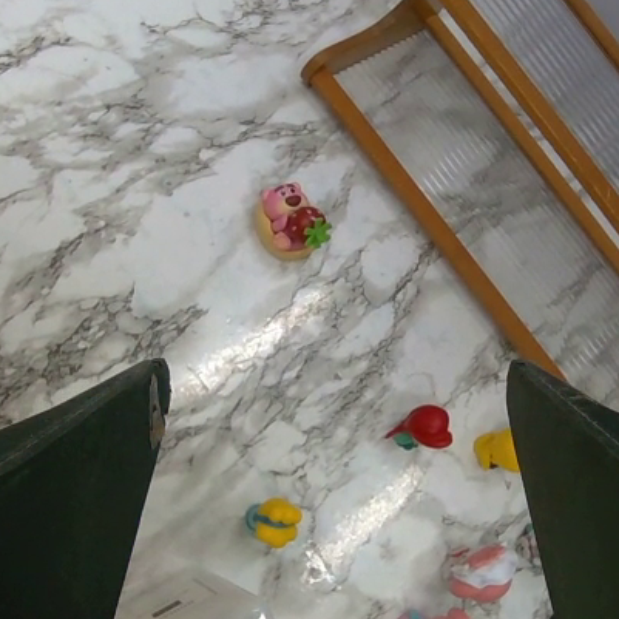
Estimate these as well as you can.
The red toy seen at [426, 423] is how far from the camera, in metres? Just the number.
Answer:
0.472
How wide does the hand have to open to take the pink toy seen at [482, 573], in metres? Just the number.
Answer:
0.048
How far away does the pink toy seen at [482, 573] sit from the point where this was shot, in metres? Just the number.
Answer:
0.442
